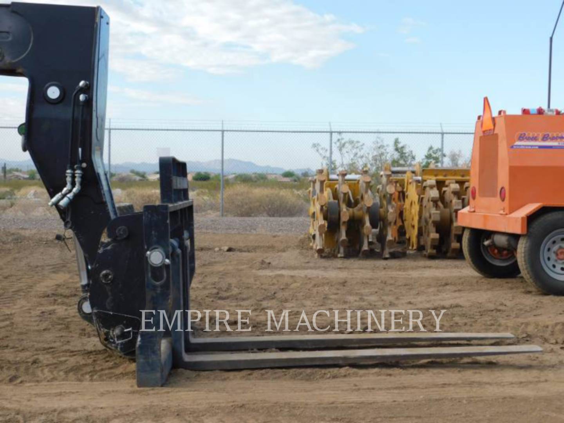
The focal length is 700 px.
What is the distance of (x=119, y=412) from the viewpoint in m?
4.26

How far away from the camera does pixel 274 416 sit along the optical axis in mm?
4242

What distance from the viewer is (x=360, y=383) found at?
4.93 metres

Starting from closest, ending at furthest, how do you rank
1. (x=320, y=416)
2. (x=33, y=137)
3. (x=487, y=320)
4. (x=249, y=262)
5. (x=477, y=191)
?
(x=320, y=416) → (x=33, y=137) → (x=487, y=320) → (x=477, y=191) → (x=249, y=262)

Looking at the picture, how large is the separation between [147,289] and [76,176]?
100 cm

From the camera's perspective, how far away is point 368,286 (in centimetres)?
938

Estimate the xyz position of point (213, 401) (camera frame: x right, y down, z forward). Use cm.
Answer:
(-44, 122, 448)

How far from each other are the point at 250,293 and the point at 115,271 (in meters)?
3.89

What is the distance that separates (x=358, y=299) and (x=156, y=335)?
4021mm

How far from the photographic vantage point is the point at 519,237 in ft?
29.2

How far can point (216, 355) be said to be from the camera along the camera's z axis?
5348 mm

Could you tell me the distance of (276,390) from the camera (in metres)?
4.76

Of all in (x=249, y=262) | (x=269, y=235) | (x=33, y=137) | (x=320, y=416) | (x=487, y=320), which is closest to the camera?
(x=320, y=416)

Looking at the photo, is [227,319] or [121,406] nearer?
[121,406]

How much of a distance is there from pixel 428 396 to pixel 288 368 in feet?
3.65

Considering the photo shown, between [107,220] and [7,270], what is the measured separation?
6.11 meters

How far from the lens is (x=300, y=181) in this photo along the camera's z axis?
85.1ft

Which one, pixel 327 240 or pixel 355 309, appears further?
pixel 327 240

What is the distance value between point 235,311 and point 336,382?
9.44 feet

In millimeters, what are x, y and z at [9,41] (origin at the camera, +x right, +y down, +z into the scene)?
(-1976, -1236, 5062)

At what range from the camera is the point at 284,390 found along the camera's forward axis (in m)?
4.77

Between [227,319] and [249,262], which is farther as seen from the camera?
[249,262]

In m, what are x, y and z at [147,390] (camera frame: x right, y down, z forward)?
(-0.90, 1.20, 4.67)
